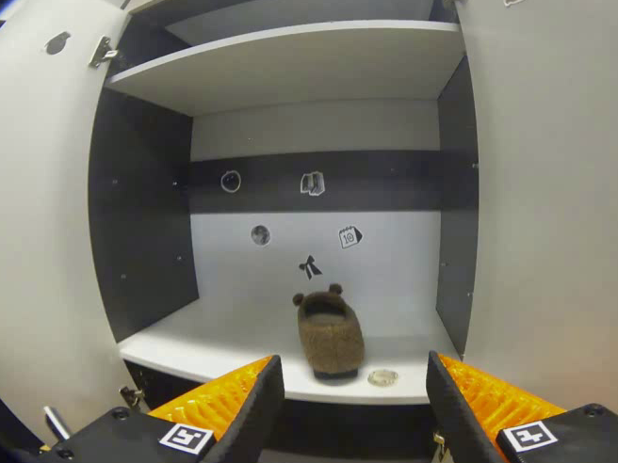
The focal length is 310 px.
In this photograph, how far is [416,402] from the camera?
26.6 cm

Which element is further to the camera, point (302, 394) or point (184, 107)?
point (184, 107)

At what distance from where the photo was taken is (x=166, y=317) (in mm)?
510

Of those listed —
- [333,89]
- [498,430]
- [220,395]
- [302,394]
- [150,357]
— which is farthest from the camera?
[333,89]

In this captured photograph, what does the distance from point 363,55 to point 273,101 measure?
0.238 metres

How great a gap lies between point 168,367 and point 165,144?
0.437m

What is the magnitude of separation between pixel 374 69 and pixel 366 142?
7.32 inches

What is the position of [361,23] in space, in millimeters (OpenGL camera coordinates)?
(45, 254, -245)

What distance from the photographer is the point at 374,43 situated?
283mm

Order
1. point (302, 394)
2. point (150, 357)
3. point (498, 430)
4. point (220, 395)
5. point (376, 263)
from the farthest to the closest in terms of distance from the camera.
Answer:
1. point (376, 263)
2. point (150, 357)
3. point (302, 394)
4. point (220, 395)
5. point (498, 430)

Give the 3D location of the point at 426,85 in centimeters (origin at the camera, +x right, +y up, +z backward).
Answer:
(17.9, 27.0, -40.3)

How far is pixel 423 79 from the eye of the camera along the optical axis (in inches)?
15.00

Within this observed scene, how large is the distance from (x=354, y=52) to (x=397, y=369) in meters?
0.457

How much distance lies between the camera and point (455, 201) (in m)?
0.393

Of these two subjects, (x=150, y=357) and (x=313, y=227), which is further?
(x=313, y=227)

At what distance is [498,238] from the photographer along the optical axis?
0.687 ft

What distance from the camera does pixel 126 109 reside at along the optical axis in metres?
0.382

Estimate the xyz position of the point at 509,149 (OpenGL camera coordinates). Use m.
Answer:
(0.149, 0.073, -0.183)

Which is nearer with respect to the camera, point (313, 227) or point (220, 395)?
point (220, 395)

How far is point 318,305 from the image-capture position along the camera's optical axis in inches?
15.30

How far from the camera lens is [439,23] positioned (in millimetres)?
226

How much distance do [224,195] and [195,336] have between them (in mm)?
320

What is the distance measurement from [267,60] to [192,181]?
14.40 inches
